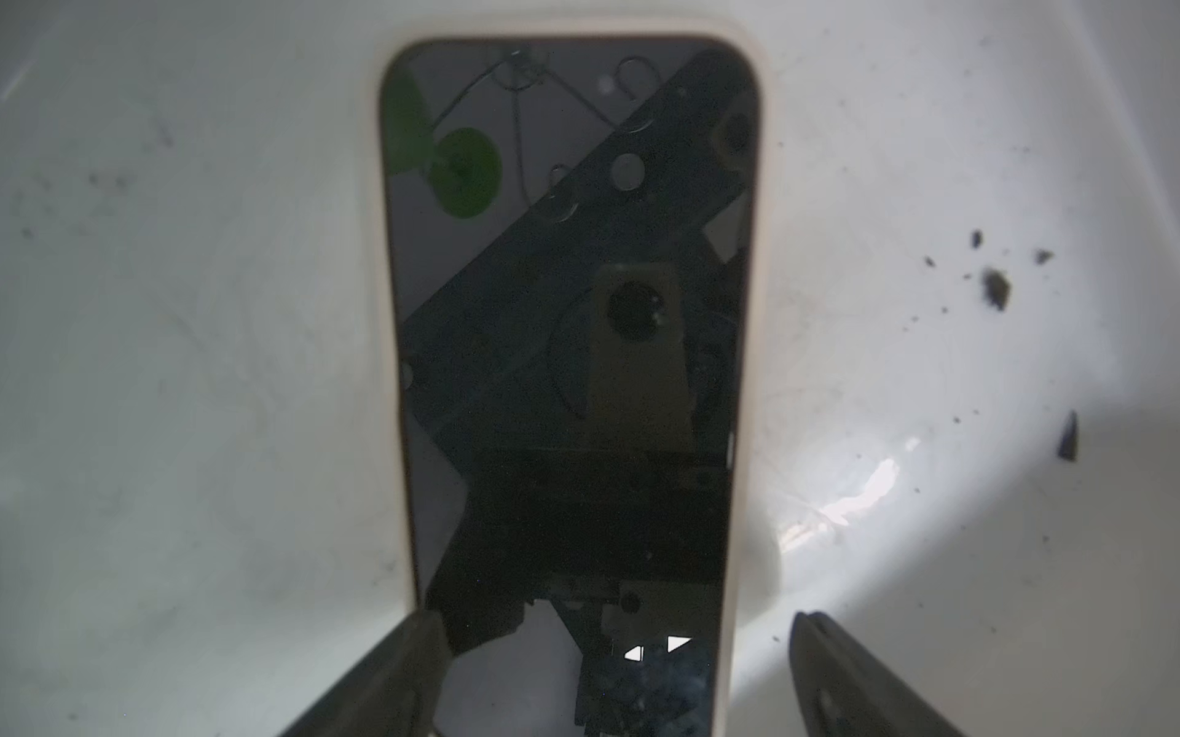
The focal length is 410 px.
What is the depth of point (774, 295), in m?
0.09
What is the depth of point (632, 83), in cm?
7.8
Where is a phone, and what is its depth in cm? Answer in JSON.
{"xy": [571, 155], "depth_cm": 8.1}
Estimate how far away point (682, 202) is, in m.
0.08
